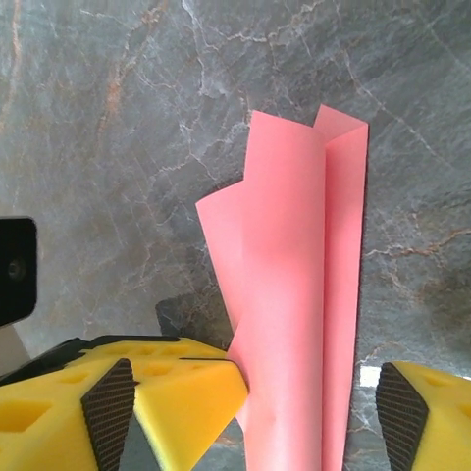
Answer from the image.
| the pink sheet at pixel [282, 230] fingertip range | 41 mm. |
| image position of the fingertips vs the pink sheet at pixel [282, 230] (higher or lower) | Lower. |
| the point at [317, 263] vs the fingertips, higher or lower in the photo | Higher. |
